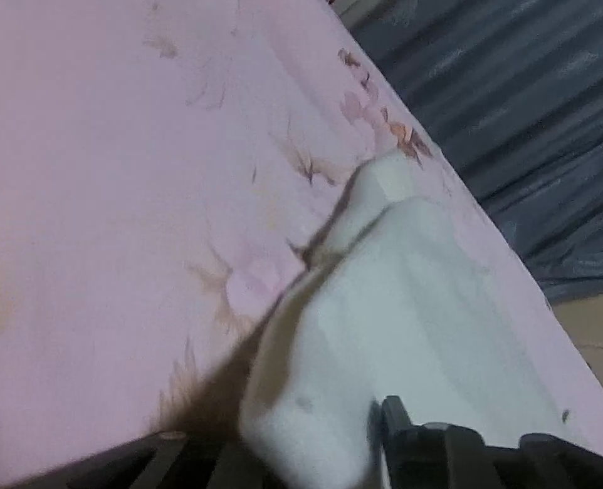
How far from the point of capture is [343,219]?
210 mm

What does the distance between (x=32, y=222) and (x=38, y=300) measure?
0.022 meters

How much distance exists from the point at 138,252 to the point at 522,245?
1587 millimetres

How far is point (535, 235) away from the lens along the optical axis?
1.467 metres

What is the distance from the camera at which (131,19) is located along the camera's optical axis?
7.25 inches

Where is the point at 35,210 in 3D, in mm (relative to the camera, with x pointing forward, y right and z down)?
(107, -70, -10)

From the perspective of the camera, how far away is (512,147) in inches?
54.38

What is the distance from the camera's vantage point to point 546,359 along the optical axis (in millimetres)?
380

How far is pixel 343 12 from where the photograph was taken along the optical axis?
1.466 m

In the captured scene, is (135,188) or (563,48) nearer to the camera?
(135,188)

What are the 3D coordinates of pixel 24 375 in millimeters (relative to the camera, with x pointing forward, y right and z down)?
(84, -60, 26)

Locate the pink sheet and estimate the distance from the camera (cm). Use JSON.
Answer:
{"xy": [54, 121], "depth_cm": 12.6}

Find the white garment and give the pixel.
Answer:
(386, 308)

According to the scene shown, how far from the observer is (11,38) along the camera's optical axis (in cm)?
12.6

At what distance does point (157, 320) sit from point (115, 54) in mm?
112

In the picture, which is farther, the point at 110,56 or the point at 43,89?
the point at 110,56

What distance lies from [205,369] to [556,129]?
148.5 centimetres

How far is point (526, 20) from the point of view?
1231 mm

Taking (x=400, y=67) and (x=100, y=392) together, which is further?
(x=400, y=67)
